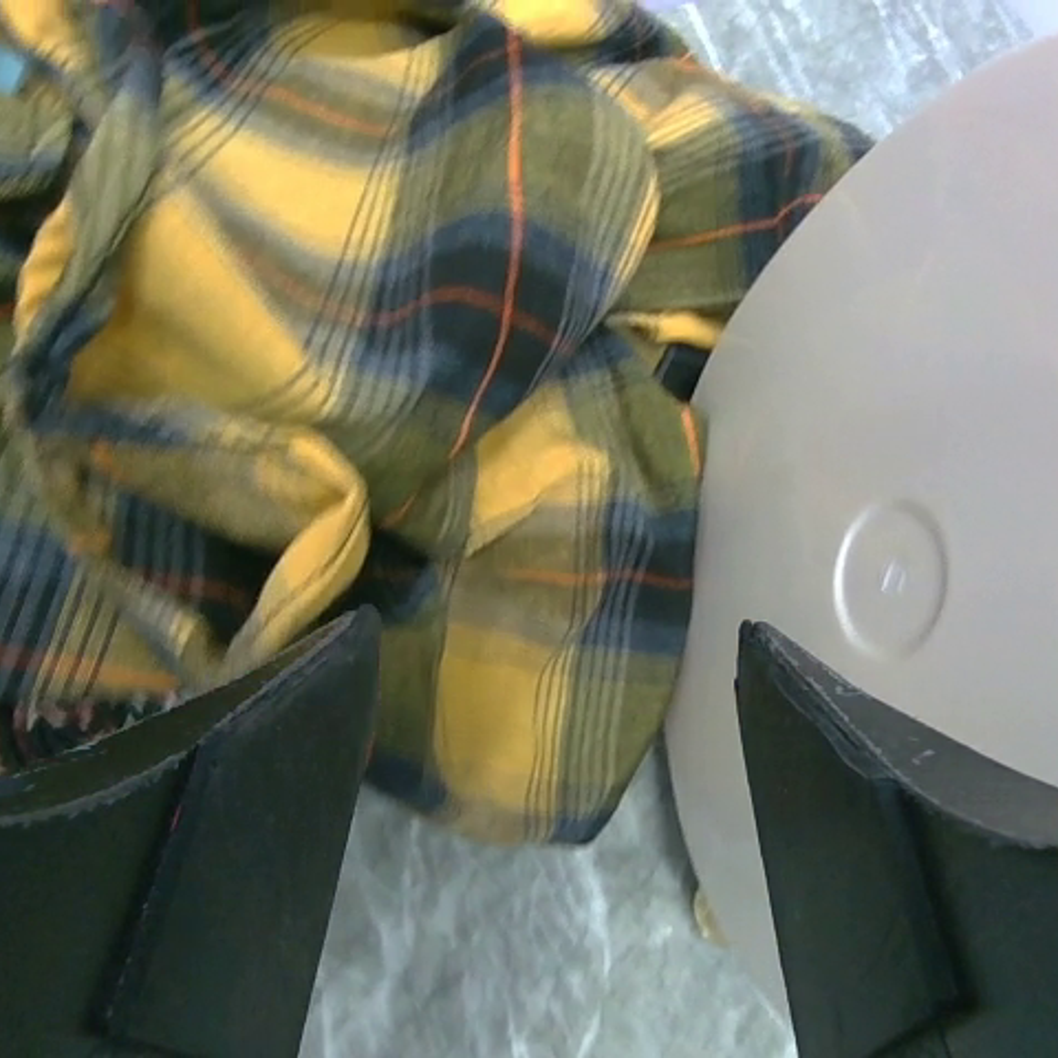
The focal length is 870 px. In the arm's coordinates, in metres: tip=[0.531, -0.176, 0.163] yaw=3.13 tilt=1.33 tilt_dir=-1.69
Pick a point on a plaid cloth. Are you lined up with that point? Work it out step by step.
Plaid cloth: pixel (296, 309)
Going straight down, the gripper lands at: (444, 723)
Offset right in the picture ≈ -0.052 m
Offset up in the picture ≈ 0.075 m
Picture right, in the arm's axes = (cos(yaw), sin(yaw)) = (cos(3.13), sin(3.13)) = (-1.000, 0.012)
Picture up, in the arm's axes = (-sin(yaw), cos(yaw)) = (-0.012, -1.000)
Move = offset right · picture right + offset up · picture up = -0.052 · (-1.000, 0.012) + 0.075 · (-0.012, -1.000) = (0.051, -0.076) m
New position = tip + move = (0.531, -0.176) + (0.051, -0.076) = (0.582, -0.252) m
Distance to move = √(0.051² + (-0.076)²) = 0.092 m
Lined up (within 0.02 m)? 0.092 ≥ 0.02, so no
